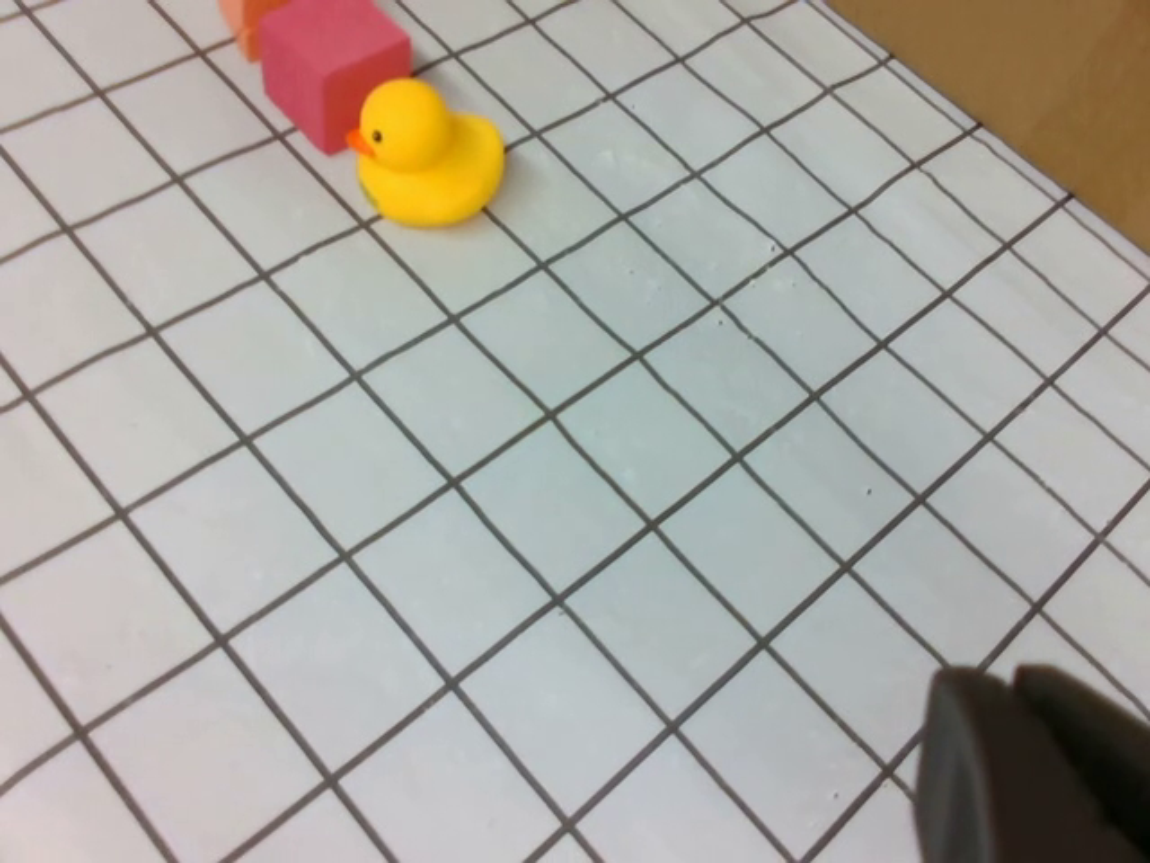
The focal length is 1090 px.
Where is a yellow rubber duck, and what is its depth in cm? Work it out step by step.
Location: (428, 160)
Edges: (361, 124), (490, 200)
Apparent span = sqrt((490 - 361)**2 + (200 - 124)**2) = 150 px
Physical span ~ 4.9 cm
Depth = focal length * physical span / apparent span = 1090 * 4.9 / 150 = 35.6 cm
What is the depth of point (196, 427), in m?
0.326
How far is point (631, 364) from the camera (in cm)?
36.5
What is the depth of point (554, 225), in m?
0.390
